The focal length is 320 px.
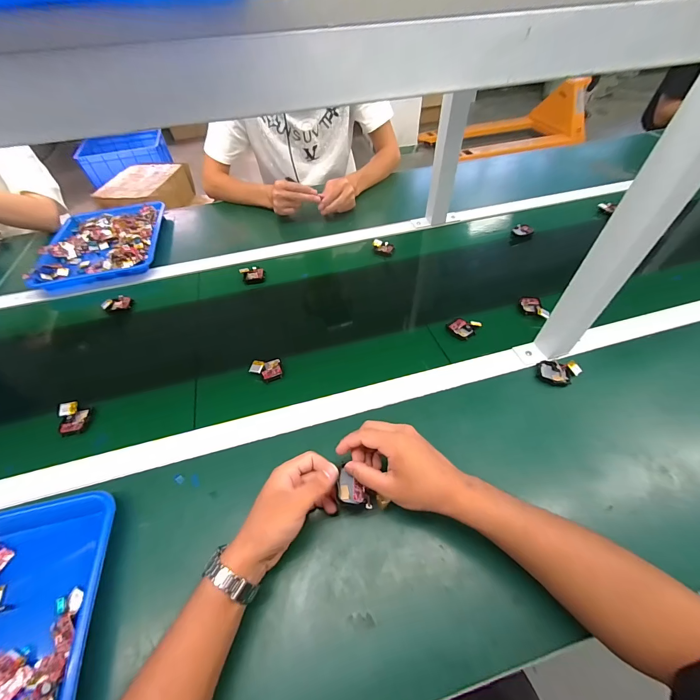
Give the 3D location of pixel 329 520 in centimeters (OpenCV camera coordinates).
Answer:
(-2.5, 20.7, 38.7)

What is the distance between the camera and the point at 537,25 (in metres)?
0.219

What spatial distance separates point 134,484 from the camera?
0.411 metres

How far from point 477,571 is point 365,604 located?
0.125 metres

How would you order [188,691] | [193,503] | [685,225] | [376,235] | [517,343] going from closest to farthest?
[188,691]
[193,503]
[517,343]
[376,235]
[685,225]

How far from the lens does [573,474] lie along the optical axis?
0.415 meters

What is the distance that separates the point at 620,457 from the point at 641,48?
1.394ft

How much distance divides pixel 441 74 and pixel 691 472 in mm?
525

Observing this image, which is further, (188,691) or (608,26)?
(188,691)

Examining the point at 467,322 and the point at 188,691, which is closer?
the point at 188,691

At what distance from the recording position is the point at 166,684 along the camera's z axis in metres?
0.256

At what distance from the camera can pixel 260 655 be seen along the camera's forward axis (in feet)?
1.007

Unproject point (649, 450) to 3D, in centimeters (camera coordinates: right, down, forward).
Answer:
(38.9, 13.1, 41.5)

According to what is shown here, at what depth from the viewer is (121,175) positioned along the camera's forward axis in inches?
78.59

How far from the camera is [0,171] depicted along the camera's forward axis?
76.8 centimetres

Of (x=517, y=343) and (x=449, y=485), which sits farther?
(x=517, y=343)

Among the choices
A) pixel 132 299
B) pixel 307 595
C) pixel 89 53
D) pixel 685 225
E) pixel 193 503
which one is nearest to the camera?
pixel 89 53

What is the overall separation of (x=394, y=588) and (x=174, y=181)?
2373 mm

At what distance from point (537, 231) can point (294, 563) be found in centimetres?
78.9

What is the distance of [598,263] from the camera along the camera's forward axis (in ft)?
1.315

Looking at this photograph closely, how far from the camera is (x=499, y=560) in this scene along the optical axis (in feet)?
1.140

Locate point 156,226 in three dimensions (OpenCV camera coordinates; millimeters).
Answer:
(-480, -306, 790)

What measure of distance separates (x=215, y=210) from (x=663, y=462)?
104.9cm
